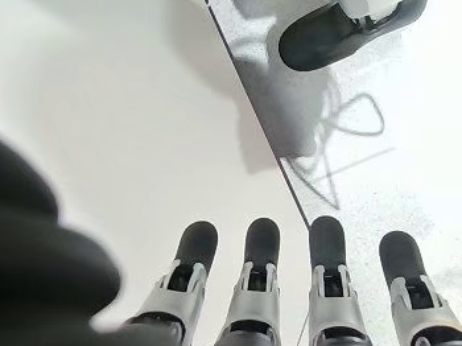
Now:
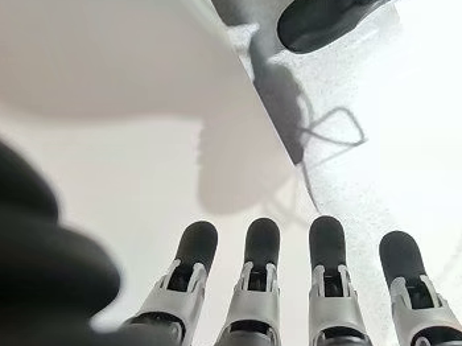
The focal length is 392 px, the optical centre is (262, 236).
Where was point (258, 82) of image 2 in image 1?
[258, 99]
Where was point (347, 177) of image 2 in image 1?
[342, 197]
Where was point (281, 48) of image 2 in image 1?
[282, 65]
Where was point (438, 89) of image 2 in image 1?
[434, 116]
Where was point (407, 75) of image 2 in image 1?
[404, 102]
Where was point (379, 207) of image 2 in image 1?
[371, 228]
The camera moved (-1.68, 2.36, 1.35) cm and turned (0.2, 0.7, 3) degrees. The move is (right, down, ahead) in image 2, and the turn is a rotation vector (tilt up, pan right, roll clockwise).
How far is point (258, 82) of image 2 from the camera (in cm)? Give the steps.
Match in image 1: (258, 99)
Lens distortion: small
Without the rotation = (258, 99) rotated by (-0.2, -0.7, -3) degrees = (246, 101)
Parallax in y = 101 - 82 = 19 px
Pixels from centre = 101 - 236 = -135 px
Depth = (focal length · move down - pixels from centre · move ahead) / parallax = (392 · 2.36 - (-135) · 1.35) / 19 = (925.12 - (-182.25)) / 19 = 1107.37 / 19 = 58.3 cm
